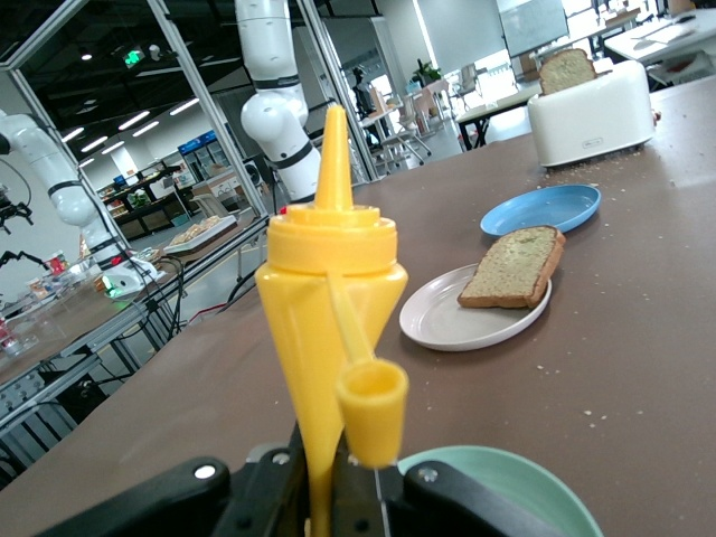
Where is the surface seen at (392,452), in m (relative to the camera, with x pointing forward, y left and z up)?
(0.116, -0.008, -0.049)

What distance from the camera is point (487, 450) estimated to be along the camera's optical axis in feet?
1.114

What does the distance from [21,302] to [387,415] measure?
233.7 centimetres

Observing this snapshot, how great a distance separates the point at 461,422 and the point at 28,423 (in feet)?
4.485

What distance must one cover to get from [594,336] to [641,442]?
5.59 inches

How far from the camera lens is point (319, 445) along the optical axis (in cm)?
11.5

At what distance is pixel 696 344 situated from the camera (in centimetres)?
38.8

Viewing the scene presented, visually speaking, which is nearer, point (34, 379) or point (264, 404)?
point (264, 404)

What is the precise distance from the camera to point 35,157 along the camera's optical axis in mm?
1434

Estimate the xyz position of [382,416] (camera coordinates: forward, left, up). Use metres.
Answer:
(0.110, -0.005, -0.037)

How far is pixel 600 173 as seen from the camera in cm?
85.0

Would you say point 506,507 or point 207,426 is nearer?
point 506,507

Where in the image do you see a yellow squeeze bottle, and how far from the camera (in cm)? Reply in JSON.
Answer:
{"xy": [330, 291], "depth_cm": 10.9}

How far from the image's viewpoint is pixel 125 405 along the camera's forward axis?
0.734m

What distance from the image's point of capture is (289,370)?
0.112 meters

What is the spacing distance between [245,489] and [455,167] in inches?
54.35

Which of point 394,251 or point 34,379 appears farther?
point 34,379

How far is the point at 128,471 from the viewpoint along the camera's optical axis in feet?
1.814
